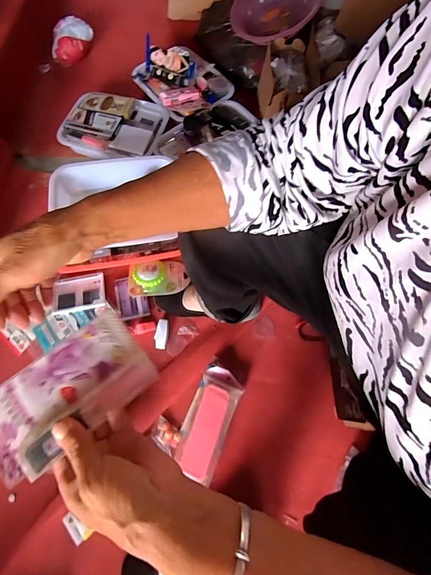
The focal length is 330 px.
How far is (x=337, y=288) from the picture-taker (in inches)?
12.61

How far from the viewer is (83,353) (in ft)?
0.977

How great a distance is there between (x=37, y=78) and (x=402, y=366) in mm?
1334

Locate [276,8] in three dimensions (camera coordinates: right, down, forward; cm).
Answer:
(17.4, -82.5, 87.6)

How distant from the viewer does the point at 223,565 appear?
240mm

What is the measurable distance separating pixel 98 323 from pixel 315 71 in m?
0.856

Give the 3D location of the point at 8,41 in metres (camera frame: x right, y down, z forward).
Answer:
(-0.681, -0.807, 0.843)

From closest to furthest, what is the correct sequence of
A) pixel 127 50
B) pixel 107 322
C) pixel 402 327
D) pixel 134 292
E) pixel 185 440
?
1. pixel 402 327
2. pixel 107 322
3. pixel 185 440
4. pixel 134 292
5. pixel 127 50

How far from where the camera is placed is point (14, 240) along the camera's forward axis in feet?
0.753

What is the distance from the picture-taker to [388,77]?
203 mm

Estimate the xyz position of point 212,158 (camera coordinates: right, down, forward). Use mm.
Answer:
(-6, -118, 281)

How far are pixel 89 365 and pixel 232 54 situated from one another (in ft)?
3.278

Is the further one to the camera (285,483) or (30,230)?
(285,483)

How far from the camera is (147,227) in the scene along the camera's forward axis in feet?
0.945

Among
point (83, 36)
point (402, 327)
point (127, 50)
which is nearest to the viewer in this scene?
point (402, 327)

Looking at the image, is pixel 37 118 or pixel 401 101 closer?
pixel 401 101

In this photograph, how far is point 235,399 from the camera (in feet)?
2.307

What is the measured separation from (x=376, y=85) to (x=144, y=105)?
31.60 inches

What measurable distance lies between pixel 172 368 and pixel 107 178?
17.81 inches

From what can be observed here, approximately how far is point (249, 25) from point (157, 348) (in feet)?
3.131

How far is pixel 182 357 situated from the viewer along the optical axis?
0.741 m

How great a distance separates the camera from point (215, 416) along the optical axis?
2.263 ft

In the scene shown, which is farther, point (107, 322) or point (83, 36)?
point (83, 36)
